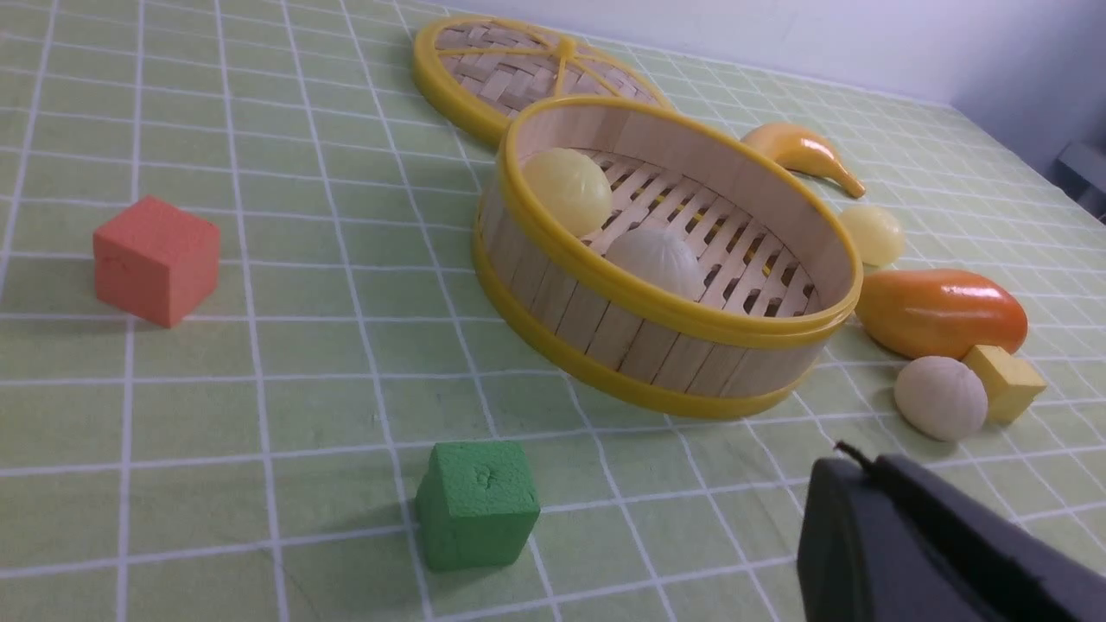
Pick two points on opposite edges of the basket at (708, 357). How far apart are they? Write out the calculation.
Real span ≈ 18.9 cm
Edges: (495, 178), (825, 343)
Apparent span = √((825 − 495)² + (343 − 178)²) = 369 px
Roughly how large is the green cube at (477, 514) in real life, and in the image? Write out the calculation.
Real span ≈ 4.5 cm
Edges: (472, 442), (482, 566)
Apparent span = √((482 − 472)² + (566 − 442)²) = 124 px
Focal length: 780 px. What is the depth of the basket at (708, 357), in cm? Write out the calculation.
Distance from the camera = focal length × real span / apparent span = 780 × 18.9 / 369 = 40.0 cm
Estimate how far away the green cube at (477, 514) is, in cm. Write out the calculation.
Distance from the camera = focal length × real span / apparent span = 780 × 4.5 / 124 = 28.3 cm
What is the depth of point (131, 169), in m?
0.396
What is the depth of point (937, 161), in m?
0.906
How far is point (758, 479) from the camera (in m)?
0.382
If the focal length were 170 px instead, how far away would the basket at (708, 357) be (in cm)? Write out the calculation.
Distance from the camera = focal length × real span / apparent span = 170 × 18.9 / 369 = 8.7 cm
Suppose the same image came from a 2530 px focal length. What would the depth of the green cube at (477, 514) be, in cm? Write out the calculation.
Distance from the camera = focal length × real span / apparent span = 2530 × 4.5 / 124 = 91.8 cm
